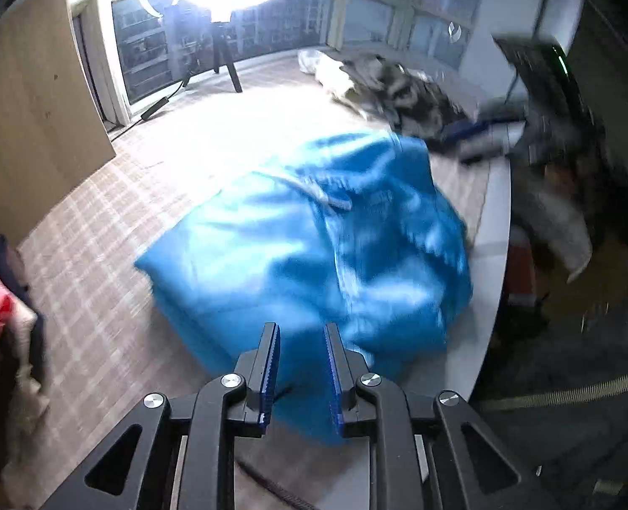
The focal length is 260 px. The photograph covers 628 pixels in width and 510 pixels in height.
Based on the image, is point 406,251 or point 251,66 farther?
point 251,66

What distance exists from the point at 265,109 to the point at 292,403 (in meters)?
0.481

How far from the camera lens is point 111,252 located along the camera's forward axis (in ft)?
0.798

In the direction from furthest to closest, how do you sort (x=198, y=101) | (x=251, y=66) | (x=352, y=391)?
(x=251, y=66) > (x=198, y=101) > (x=352, y=391)

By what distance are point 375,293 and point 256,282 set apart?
0.089 metres

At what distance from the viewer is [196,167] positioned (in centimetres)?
33.2

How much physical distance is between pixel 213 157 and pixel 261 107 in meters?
0.183

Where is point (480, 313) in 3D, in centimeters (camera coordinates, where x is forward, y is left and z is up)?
(25.8, -20.0, -6.8)

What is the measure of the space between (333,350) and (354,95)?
20.16 inches

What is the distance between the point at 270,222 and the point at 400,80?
43.1 cm

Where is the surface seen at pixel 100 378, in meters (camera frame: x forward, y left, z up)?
(0.167, 0.209, -0.121)

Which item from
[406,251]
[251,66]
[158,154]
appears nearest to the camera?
[406,251]

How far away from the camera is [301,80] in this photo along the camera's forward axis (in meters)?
0.545

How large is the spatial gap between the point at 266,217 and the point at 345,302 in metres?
0.101

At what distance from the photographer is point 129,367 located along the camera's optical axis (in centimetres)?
18.2

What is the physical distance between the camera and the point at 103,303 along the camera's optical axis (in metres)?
0.209

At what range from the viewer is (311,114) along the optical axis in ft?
1.443

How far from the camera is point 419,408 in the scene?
0.064 meters

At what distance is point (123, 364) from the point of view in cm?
18.2

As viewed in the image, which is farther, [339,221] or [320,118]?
[320,118]

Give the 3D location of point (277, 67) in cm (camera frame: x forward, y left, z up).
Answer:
(60.2, 9.9, 54.4)

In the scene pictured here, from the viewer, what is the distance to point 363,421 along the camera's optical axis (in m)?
0.062
